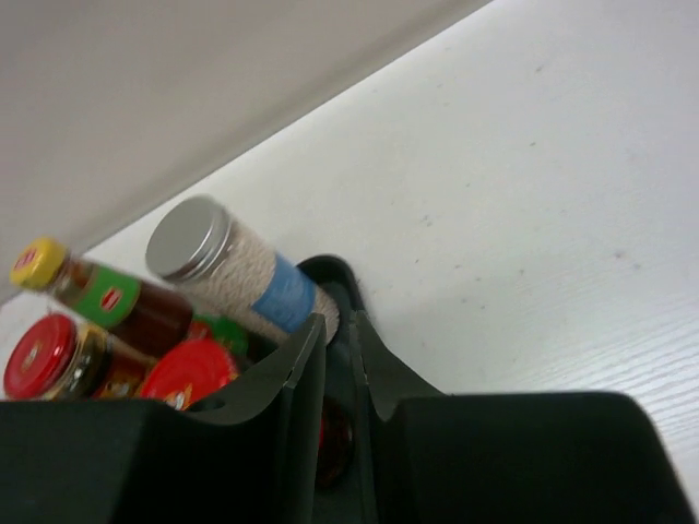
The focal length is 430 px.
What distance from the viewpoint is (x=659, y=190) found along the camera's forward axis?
285 mm

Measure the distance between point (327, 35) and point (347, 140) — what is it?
13.5 cm

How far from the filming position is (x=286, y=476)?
71 mm

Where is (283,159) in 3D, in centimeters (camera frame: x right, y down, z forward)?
(-8.1, -12.6, 51.2)

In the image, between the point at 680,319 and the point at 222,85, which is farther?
the point at 222,85

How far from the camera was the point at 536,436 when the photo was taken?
3.1 cm

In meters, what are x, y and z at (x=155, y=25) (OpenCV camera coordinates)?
(-0.209, -0.256, 0.453)

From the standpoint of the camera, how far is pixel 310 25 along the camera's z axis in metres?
0.48

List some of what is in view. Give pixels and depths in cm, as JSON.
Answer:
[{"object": "sauce bottle", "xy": [121, 300], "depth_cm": 28.0}, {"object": "shaker", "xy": [235, 268], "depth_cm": 26.3}]

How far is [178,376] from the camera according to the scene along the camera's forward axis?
0.22m

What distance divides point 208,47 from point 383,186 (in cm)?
26.7

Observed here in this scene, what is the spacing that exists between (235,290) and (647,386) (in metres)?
0.24

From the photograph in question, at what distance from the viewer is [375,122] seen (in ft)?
1.52

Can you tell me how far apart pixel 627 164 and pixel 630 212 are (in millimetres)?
41

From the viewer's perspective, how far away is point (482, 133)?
384 millimetres

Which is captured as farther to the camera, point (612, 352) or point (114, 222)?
point (114, 222)

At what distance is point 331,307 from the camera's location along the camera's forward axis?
1.149 ft

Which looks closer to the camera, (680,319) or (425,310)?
(680,319)
